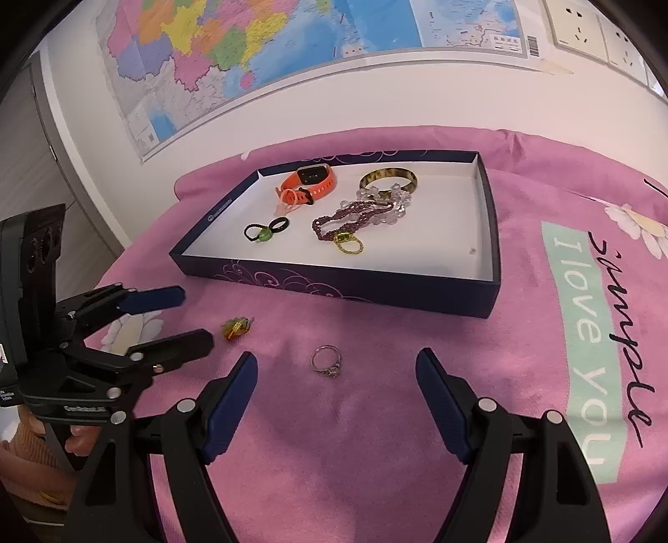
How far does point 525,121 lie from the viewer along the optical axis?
8.04 inches

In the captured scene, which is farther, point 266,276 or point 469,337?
point 266,276

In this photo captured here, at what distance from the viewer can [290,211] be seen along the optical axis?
0.271 meters

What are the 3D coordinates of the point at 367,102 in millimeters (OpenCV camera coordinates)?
(44, -257, 283)

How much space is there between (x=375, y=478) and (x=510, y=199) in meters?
0.251

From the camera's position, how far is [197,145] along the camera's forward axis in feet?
1.455

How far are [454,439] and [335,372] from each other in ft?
0.266

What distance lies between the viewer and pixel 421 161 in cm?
24.4

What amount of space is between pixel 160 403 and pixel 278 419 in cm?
10.5

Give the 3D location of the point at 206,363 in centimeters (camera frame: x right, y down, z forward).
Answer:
(-9.4, 5.4, 16.4)

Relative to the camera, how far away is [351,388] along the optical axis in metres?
0.129

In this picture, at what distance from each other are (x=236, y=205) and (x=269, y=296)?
18.5cm

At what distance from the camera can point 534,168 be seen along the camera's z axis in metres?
0.222

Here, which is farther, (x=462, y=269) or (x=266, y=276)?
(x=266, y=276)

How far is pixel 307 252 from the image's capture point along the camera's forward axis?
0.215 m

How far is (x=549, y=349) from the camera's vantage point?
105 millimetres

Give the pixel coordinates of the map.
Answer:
(259, 54)

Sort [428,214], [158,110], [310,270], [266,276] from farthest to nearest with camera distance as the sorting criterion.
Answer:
1. [158,110]
2. [428,214]
3. [266,276]
4. [310,270]
